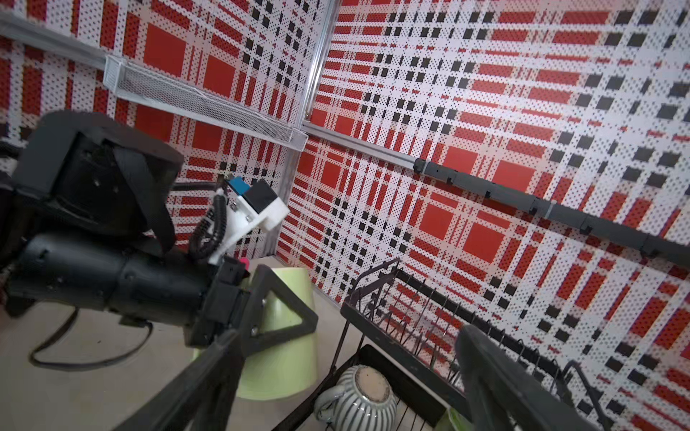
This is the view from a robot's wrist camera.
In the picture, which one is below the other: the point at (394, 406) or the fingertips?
the point at (394, 406)
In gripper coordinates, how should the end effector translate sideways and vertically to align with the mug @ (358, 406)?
14 mm to the right; 312 mm down
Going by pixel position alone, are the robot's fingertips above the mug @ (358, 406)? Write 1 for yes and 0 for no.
1
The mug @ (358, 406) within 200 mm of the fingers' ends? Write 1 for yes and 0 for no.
0
